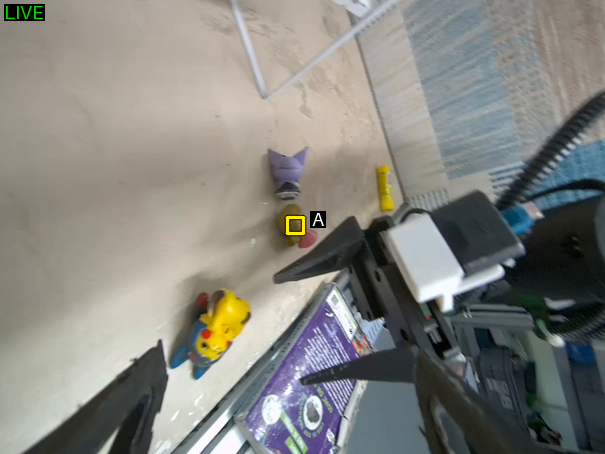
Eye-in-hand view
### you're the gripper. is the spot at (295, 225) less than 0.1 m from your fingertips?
No

